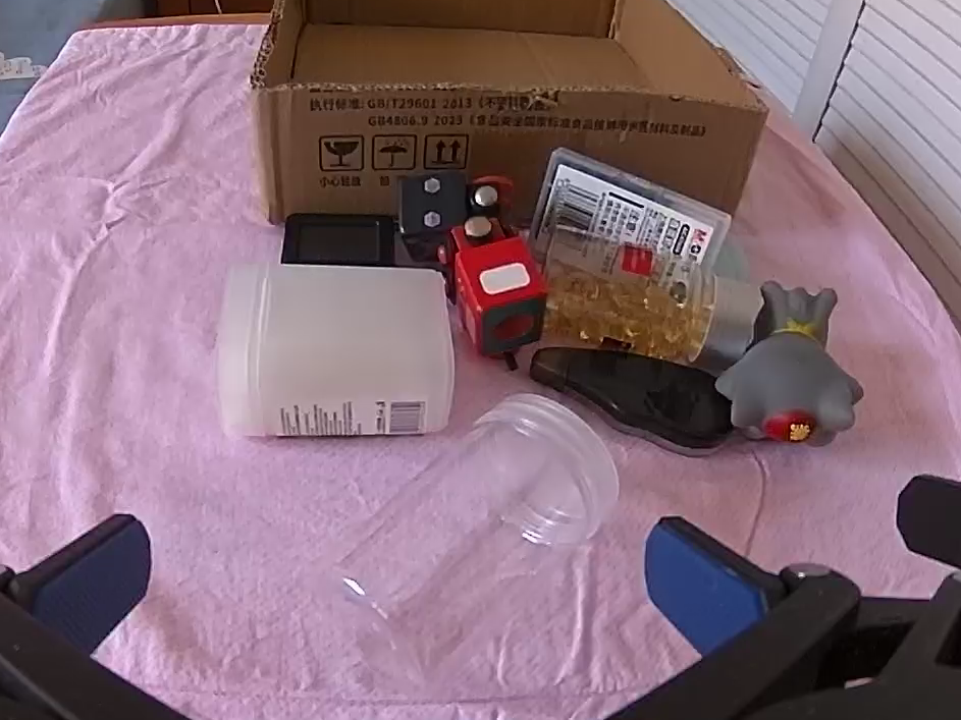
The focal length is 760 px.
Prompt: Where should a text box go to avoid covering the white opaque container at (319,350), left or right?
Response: Right.

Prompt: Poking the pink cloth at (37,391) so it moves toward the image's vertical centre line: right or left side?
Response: Left.

